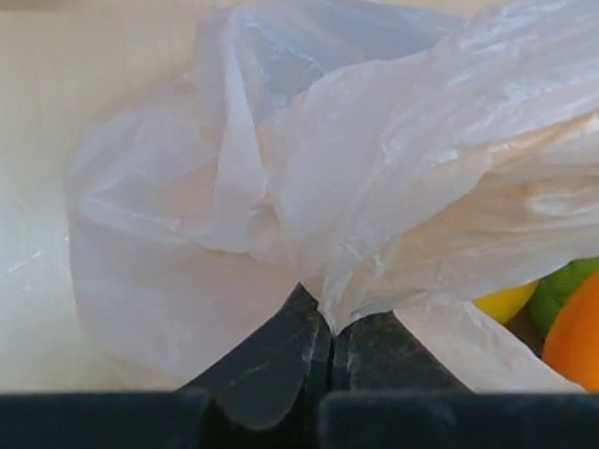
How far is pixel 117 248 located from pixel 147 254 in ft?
0.06

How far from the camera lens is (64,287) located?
0.882 ft

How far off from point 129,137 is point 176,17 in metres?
0.06

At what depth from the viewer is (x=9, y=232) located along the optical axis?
267 millimetres

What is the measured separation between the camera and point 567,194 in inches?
3.83

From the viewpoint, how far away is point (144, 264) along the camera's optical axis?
24.0 cm

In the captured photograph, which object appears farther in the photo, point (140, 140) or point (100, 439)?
point (140, 140)

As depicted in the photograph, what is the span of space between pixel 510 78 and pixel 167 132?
0.18 m

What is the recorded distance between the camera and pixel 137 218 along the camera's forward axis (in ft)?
0.79

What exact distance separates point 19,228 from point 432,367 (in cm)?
22.2

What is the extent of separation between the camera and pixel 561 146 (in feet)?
0.30

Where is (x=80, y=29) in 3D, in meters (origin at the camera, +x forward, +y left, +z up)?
(0.283, 0.091, 0.082)

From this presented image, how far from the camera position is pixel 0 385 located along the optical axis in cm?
26.0

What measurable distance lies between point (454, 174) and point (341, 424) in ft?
0.22

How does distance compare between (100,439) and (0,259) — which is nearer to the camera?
(100,439)

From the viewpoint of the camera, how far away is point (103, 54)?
0.28m

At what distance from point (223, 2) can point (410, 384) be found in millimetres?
255

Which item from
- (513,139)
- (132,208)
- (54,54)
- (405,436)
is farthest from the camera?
(54,54)

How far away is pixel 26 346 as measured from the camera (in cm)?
26.3

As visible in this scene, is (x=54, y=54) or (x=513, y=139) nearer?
(x=513, y=139)

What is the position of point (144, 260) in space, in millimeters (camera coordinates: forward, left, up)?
(240, 54, -13)

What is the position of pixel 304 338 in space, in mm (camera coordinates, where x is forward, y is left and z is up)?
(97, -1, -17)

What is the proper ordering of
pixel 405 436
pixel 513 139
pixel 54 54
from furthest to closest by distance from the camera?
pixel 54 54, pixel 513 139, pixel 405 436
